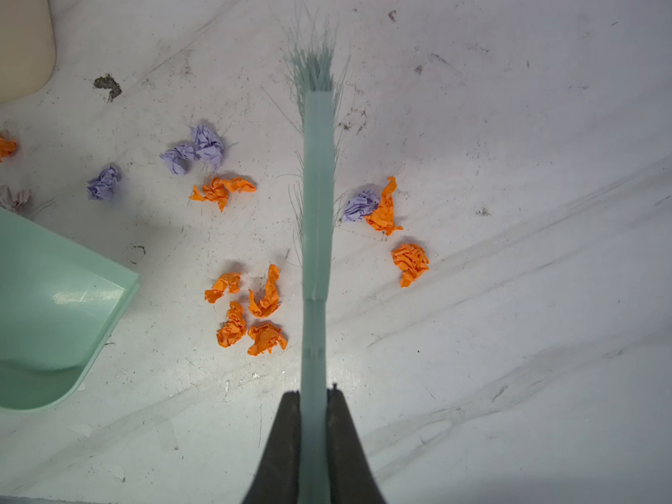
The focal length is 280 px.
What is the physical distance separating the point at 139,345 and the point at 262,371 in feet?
0.45

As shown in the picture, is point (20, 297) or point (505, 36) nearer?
point (20, 297)

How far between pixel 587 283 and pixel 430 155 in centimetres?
18.9

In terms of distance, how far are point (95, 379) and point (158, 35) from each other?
13.93 inches

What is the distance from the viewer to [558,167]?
29.1cm

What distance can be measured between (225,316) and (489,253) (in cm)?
27.4

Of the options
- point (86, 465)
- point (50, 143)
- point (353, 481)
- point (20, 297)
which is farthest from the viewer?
point (86, 465)

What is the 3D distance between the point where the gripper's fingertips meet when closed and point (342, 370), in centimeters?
21.4

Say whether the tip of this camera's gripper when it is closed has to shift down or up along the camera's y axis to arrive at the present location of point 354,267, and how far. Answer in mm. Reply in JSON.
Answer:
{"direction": "up", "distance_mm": 34}

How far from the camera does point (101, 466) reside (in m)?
0.30

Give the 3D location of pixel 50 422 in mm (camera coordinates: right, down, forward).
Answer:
(-323, 180, 294)

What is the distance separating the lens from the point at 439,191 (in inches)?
11.42

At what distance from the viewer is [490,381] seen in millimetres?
301

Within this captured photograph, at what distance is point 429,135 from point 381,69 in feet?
0.26

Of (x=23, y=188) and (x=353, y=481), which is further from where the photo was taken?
(x=23, y=188)

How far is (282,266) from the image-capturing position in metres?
0.29

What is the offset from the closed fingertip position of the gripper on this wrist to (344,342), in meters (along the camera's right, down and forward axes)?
(0.017, 0.039, 0.201)

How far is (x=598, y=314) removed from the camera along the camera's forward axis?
0.30m

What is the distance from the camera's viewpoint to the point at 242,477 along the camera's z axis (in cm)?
30.2

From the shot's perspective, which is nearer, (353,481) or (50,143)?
(353,481)

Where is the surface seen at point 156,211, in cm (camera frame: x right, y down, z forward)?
(-19.3, -4.1, 28.4)

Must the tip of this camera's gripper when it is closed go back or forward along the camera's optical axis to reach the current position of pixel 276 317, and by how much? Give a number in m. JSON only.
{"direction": "forward", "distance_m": 0.198}

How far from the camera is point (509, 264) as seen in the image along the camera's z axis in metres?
0.29

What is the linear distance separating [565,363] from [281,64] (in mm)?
395

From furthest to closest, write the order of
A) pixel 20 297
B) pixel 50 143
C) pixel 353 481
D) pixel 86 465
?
pixel 86 465 → pixel 50 143 → pixel 20 297 → pixel 353 481

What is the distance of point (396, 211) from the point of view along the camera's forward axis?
291mm

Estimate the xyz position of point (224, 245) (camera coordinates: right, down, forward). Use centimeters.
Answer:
(-11.8, -0.7, 28.8)
